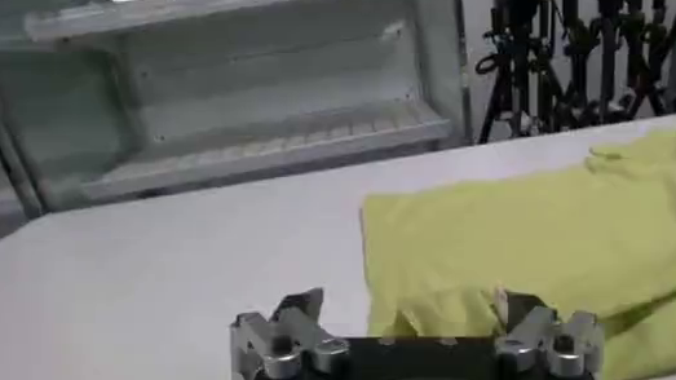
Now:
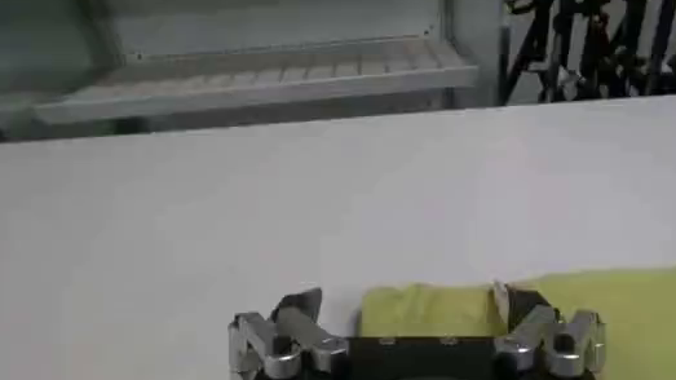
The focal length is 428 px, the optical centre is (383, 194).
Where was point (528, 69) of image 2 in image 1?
[499, 118]
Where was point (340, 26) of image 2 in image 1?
[332, 97]
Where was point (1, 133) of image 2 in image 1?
[53, 209]
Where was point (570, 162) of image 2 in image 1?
[501, 181]
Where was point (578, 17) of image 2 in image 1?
[530, 72]
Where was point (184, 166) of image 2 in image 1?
[218, 211]
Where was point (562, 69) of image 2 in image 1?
[526, 116]
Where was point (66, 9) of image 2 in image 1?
[102, 104]
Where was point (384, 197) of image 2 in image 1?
[366, 216]
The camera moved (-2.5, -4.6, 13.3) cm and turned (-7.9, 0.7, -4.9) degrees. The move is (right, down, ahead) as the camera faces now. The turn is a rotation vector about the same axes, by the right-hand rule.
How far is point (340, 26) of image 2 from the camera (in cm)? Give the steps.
Match in image 1: (332, 97)
Lens distortion: small
With the camera's turn undone = (332, 97) rotated by (7.9, -0.7, 4.9) degrees = (336, 28)
Shift in x = 336 − 340 = -4 px, too small to triangulate
Estimated depth ≈ 118.3 cm
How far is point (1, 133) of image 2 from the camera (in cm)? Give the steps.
Match in image 1: (53, 209)
Lens distortion: small
With the camera's turn undone = (53, 209) rotated by (7.9, -0.7, 4.9) degrees = (44, 121)
Shift in x = 44 − 1 = 43 px
Pixels from centre = 44 − 383 = -339 px
Depth = (focal length × move right − pixels from centre × move ahead) ÷ shift = (428 × (-2.5) − (-339) × 13.3) ÷ 43 = (-1070 − (-4508.7)) ÷ 43 = 3438.7 ÷ 43 = 80.0 cm
